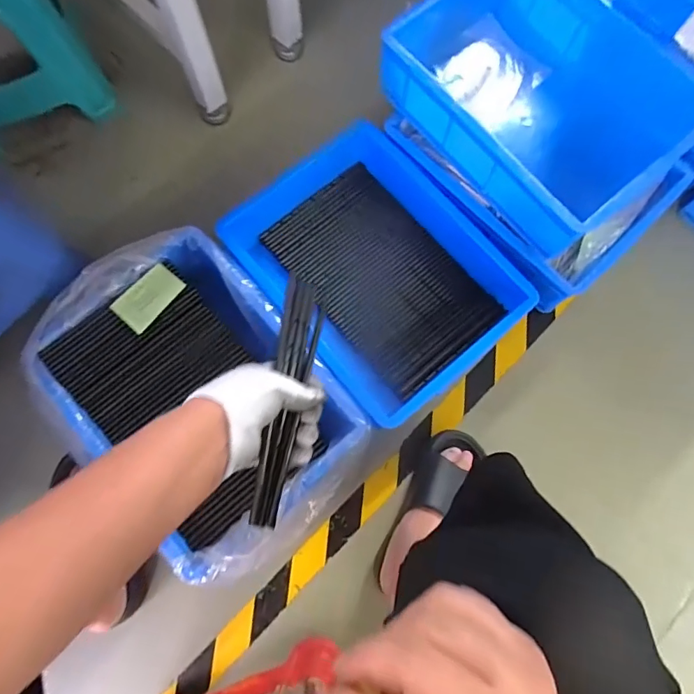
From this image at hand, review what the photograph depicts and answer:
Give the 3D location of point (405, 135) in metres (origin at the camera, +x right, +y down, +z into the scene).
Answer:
(0.096, -0.348, 0.771)

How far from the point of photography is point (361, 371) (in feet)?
2.309

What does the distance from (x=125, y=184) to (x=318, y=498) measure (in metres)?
0.626

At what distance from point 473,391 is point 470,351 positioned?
0.116 m

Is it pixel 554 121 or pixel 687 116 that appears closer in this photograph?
pixel 687 116

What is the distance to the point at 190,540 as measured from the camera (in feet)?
2.058

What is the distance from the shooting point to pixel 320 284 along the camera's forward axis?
0.789 metres

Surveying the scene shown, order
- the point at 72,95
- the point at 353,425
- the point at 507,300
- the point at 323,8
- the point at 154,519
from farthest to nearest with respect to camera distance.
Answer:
1. the point at 323,8
2. the point at 72,95
3. the point at 507,300
4. the point at 353,425
5. the point at 154,519

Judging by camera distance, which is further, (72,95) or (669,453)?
(669,453)

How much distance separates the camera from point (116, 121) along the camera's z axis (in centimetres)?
84.5

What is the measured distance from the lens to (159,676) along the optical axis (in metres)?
0.688

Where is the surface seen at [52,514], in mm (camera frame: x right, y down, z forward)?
(-163, 92, 258)

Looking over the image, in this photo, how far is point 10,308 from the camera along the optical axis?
30.27 inches

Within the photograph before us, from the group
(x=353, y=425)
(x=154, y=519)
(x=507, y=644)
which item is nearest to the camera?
(x=507, y=644)

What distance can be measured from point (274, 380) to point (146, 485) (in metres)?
0.121

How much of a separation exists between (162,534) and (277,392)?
0.126 meters

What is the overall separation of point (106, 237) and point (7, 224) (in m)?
0.143

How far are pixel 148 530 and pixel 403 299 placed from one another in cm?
57.7

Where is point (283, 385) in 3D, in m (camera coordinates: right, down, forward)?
(-0.051, 0.031, 0.376)

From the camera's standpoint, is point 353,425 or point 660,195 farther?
point 660,195

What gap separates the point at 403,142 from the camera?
74.9 centimetres

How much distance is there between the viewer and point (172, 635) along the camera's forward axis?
70.4 centimetres

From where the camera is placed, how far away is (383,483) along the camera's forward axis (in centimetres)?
72.4
